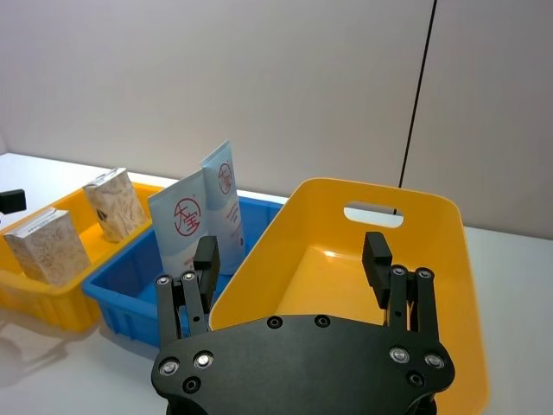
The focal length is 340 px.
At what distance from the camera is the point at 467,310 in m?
0.292

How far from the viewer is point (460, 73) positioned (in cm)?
50.8

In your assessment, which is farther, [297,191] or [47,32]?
[47,32]

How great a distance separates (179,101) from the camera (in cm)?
66.5

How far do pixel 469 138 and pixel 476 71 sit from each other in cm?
10.5

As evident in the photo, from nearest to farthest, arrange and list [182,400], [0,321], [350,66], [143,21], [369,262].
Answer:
[182,400] < [369,262] < [0,321] < [350,66] < [143,21]

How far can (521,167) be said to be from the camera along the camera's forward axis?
21.59 inches

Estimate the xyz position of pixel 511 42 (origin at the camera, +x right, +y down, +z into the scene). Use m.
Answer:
(0.328, -0.229, 0.472)

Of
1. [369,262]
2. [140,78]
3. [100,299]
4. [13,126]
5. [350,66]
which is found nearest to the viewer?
[369,262]

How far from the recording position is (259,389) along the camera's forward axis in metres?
0.098

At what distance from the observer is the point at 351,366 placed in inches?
4.06

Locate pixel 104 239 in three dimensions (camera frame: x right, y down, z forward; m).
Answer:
(-0.277, 0.053, 0.537)

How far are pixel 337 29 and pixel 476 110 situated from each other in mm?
251

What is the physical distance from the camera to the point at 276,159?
0.668m

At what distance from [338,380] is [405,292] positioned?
0.206 feet

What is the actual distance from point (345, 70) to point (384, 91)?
0.072 metres

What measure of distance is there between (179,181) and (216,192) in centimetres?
7.4

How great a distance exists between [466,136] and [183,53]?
0.509 m

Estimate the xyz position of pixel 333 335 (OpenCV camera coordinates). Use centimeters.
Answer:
(1.8, 4.3, 11.3)

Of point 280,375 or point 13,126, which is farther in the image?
point 13,126

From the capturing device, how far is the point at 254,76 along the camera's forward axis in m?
0.599

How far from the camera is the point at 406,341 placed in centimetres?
11.0
